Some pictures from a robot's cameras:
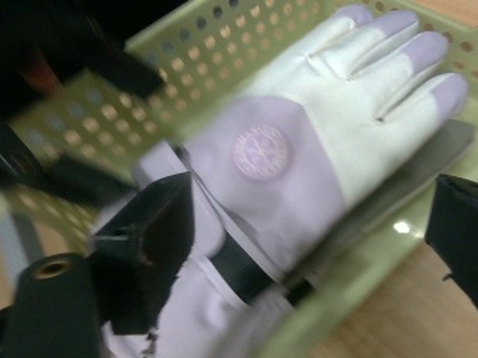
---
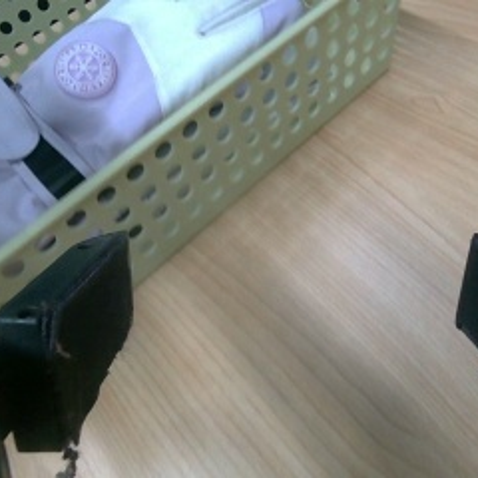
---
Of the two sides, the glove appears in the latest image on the left.
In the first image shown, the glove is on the right.
